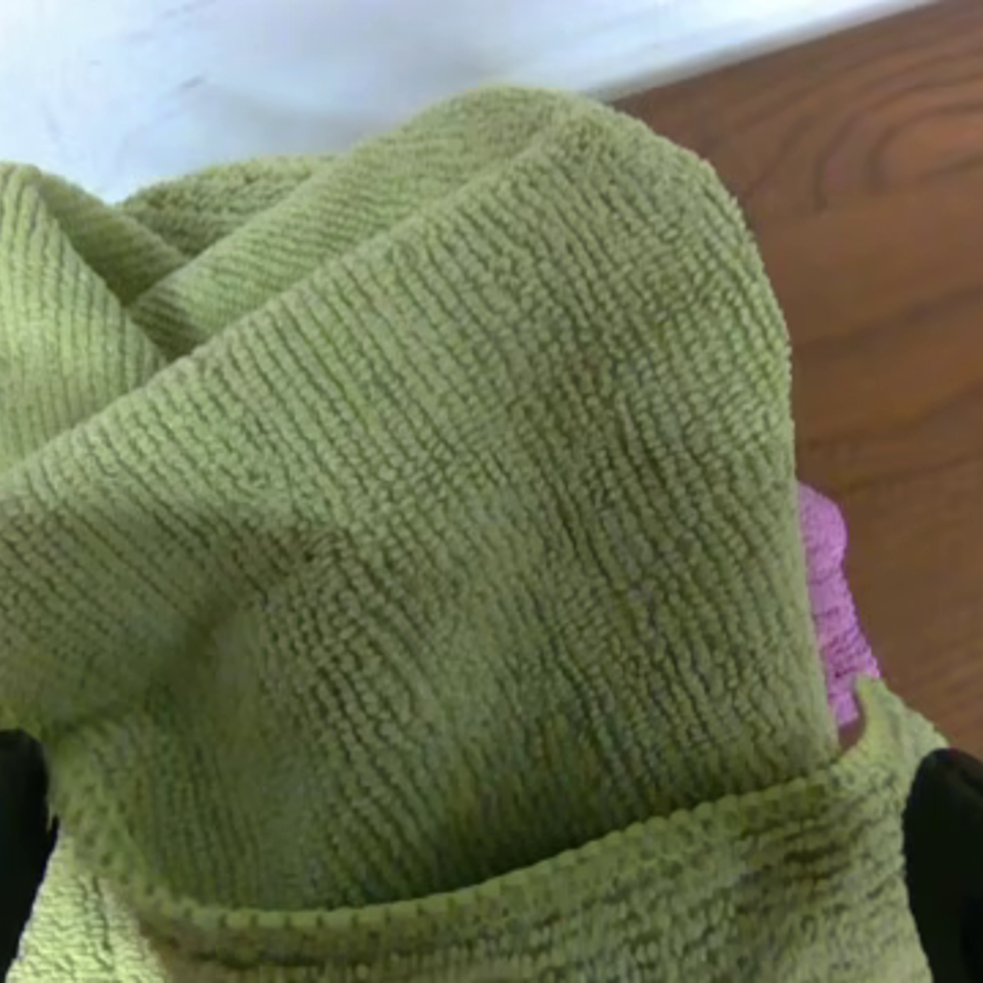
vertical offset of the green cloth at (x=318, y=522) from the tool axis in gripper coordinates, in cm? Up: 3.0 centimetres
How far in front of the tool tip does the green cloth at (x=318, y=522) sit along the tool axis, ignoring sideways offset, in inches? About 0.3 inches
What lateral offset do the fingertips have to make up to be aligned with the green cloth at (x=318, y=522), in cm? Left: 1.5 centimetres
